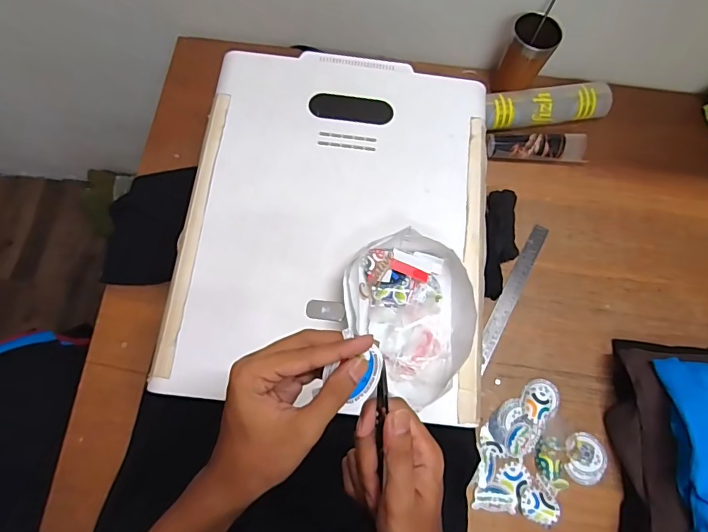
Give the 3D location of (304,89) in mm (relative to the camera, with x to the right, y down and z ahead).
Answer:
(-72, -259, 658)

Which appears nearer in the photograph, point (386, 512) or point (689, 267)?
point (386, 512)

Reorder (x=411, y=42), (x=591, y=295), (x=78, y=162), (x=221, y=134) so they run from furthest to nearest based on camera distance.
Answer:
(x=78, y=162) → (x=411, y=42) → (x=591, y=295) → (x=221, y=134)

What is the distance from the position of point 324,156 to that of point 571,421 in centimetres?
56.2

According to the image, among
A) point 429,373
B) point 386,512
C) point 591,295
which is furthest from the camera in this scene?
point 591,295

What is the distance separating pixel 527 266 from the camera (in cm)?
78.4

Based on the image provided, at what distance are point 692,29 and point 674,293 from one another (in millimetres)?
532

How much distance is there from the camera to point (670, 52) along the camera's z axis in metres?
0.92

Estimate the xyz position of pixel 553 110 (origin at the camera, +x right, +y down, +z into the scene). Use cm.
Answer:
(36.6, -28.7, 83.1)

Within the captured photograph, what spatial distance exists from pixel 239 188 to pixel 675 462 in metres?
0.70

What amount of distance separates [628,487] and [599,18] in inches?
35.68

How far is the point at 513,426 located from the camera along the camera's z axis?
0.70 meters

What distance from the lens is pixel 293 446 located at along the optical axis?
1.012 feet

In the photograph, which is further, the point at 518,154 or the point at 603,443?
the point at 518,154

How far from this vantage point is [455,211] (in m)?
0.62

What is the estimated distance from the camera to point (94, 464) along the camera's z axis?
665 millimetres

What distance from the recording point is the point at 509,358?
743 millimetres

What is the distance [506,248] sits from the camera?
0.76 m

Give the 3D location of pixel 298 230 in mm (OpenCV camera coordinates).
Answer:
(-73, -48, 597)

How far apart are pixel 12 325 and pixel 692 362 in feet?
5.96

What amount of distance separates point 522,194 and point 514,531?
554mm

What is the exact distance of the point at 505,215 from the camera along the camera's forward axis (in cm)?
78.2

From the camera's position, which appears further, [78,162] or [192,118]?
[78,162]
